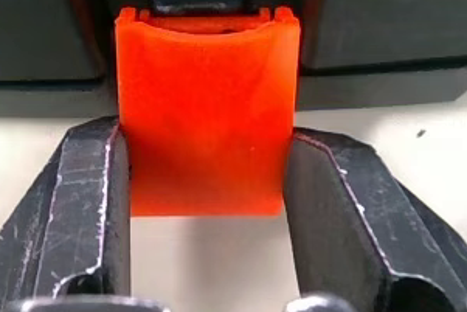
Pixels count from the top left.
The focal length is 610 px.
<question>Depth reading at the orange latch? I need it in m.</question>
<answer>0.092</answer>
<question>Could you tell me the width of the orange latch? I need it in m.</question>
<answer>0.027</answer>
